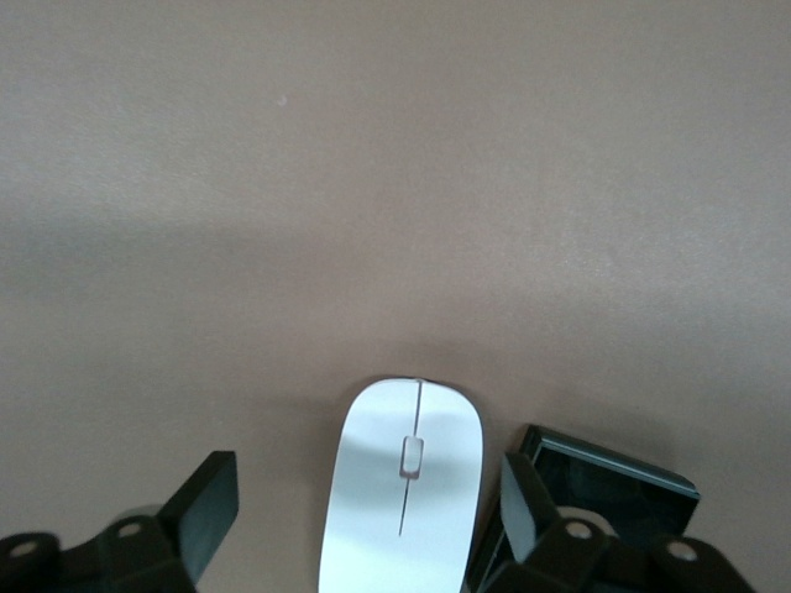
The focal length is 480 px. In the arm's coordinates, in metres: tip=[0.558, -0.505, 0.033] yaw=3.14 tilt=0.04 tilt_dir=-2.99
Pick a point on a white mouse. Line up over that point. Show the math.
White mouse: pixel (403, 494)
Going straight down, the gripper lands at: (370, 466)
Error right in the picture: about 0.012 m
Error up in the picture: about -0.010 m
Picture right, in the arm's axes = (cos(yaw), sin(yaw)) = (cos(3.14), sin(3.14)) = (-1.000, 0.002)
Picture up, in the arm's axes = (-sin(yaw), cos(yaw)) = (-0.002, -1.000)
Move = error right * picture right + error up * picture up = 0.012 * (-1.000, 0.002) + (-0.010) * (-0.002, -1.000) = (-0.012, 0.010) m
Goal = tip + move = (0.558, -0.505) + (-0.012, 0.010) = (0.546, -0.495) m
Distance to move = sqrt((-0.012)^2 + 0.010^2) = 0.016 m
Lined up before moving (within 0.02 m)? 0.016 < 0.02, so yes
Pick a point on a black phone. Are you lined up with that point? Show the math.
Black phone: pixel (613, 484)
Going straight down, the gripper lands at: (370, 466)
Error right in the picture: about 0.096 m
Error up in the picture: about -0.015 m
Picture right, in the arm's axes = (cos(yaw), sin(yaw)) = (cos(3.14), sin(3.14)) = (-1.000, 0.002)
Picture up, in the arm's axes = (-sin(yaw), cos(yaw)) = (-0.002, -1.000)
Move = error right * picture right + error up * picture up = 0.096 * (-1.000, 0.002) + (-0.015) * (-0.002, -1.000) = (-0.096, 0.015) m
Goal = tip + move = (0.558, -0.505) + (-0.096, 0.015) = (0.462, -0.490) m
Distance to move = sqrt((-0.096)^2 + 0.015^2) = 0.097 m
Lined up (within 0.02 m)? 0.097 >= 0.02, so no
